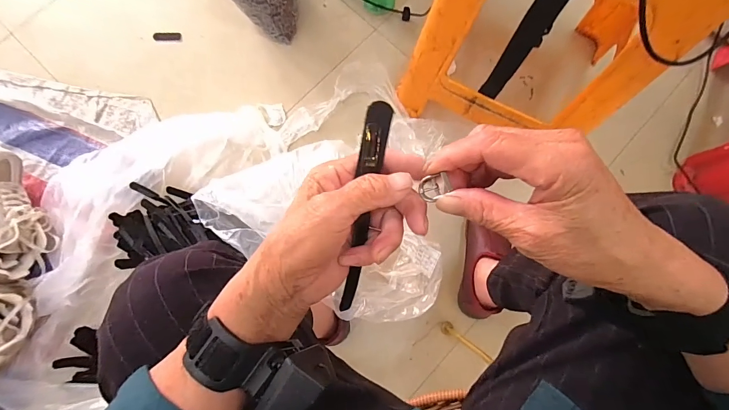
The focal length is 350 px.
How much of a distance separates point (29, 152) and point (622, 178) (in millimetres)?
1297

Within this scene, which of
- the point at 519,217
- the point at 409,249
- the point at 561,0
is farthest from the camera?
the point at 409,249

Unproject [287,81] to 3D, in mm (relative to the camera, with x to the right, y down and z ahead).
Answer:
(-177, -286, 797)

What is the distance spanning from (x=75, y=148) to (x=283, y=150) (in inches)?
18.06

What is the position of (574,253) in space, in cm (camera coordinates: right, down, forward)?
(11.0, 2.5, 18.0)

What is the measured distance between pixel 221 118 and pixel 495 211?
71.7 cm

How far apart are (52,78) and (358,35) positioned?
703 millimetres

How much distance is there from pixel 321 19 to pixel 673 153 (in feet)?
2.783

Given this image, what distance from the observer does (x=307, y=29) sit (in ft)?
2.678

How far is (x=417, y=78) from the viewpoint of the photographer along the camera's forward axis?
0.659 meters

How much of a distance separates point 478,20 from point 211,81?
61.4cm

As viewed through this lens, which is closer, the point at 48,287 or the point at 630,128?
the point at 48,287

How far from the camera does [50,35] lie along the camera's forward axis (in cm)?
80.5

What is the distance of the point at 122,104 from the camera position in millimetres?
769

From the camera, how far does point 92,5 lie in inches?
32.60

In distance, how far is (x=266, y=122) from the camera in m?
0.760

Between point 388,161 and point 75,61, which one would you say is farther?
point 75,61

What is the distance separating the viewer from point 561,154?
168mm

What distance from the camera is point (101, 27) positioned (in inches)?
31.78

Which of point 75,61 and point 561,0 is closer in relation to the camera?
point 561,0

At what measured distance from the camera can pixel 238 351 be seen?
0.205m

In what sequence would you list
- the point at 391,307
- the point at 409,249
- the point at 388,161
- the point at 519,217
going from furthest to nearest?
1. the point at 409,249
2. the point at 391,307
3. the point at 388,161
4. the point at 519,217

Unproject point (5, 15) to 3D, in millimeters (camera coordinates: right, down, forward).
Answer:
(-836, -442, 804)
